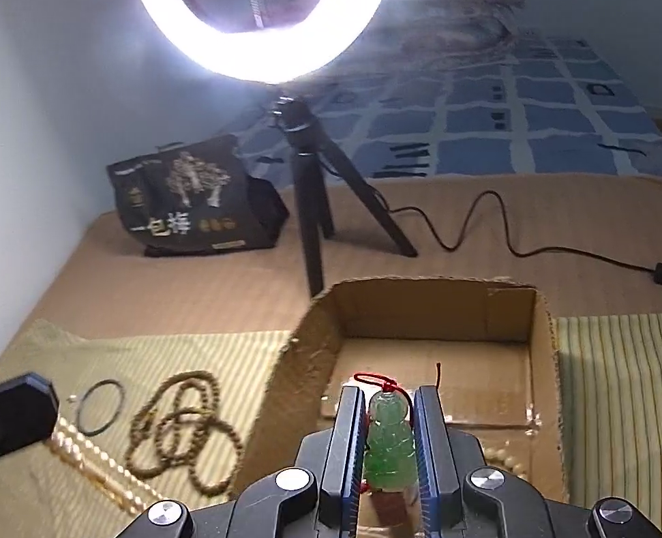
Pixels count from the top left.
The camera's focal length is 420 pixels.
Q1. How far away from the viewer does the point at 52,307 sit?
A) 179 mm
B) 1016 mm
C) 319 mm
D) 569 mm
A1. D) 569 mm

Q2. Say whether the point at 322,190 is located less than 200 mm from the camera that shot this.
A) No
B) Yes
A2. A) No

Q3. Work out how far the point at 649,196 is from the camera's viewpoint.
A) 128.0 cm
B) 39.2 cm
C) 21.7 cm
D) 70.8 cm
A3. B) 39.2 cm

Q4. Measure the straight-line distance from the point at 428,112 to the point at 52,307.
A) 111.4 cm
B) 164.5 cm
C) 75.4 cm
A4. C) 75.4 cm

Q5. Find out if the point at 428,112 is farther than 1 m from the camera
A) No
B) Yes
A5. A) No

